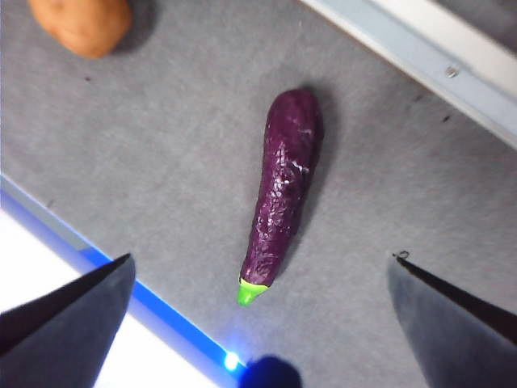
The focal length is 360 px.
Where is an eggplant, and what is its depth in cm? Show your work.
Pixel: (283, 185)
Edges: (266, 288), (301, 88)
Span in the image = √((301 − 266)² + (288 − 88)²) = 203 px
Real span ≈ 15.5 cm
Depth = focal length × real span / span in the image = 360 × 15.5 / 203 = 27.5 cm
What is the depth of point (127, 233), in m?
0.320
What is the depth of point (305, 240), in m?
0.296
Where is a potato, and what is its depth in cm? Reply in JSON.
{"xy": [81, 23], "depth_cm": 24.5}
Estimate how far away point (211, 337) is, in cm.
32.4
